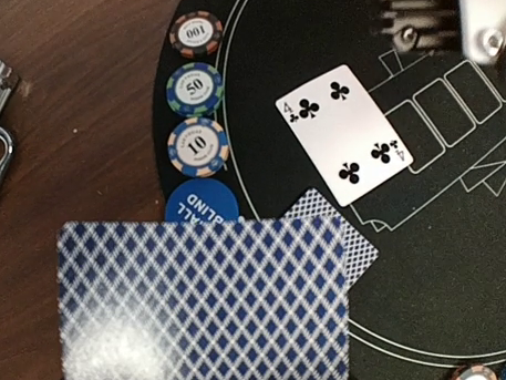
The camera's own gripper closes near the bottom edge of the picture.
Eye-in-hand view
How big is the sideways gap from the hand to the blue disc @ (200, 201), and which way in millimeters?
=> 5 mm left
Please estimate how far the blue disc @ (200, 201) lies ahead of the gripper tips along its pointing axis.
A. 97 mm B. 152 mm
=> B
